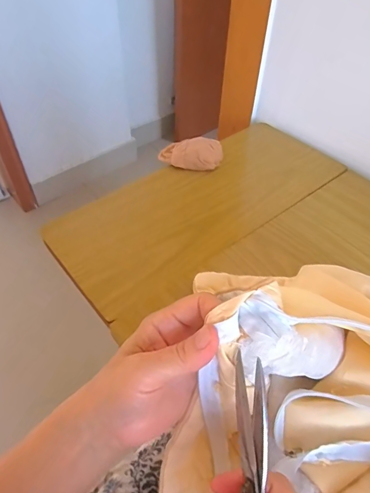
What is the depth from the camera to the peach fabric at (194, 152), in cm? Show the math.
Opposite edges: (158, 155), (223, 155)
Actual size across the line of sight: about 9.9 cm
Size in pixels = 223 - 158 = 65 px
Focal length: about 370 px
Distance from the camera = focal length * actual size / size in pixels = 370 * 9.9 / 65 = 56.4 cm
